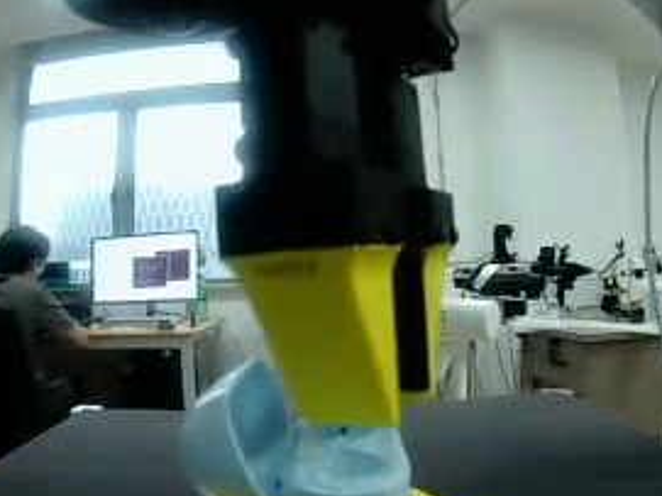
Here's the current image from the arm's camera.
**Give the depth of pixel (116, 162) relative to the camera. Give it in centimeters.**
About 290.7 cm

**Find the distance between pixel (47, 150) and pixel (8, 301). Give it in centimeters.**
About 164.7 cm

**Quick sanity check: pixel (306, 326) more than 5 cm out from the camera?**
Yes

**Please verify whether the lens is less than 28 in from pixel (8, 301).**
No

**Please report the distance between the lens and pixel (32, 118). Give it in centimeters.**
About 291.3 cm

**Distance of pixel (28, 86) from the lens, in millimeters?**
About 2916 mm

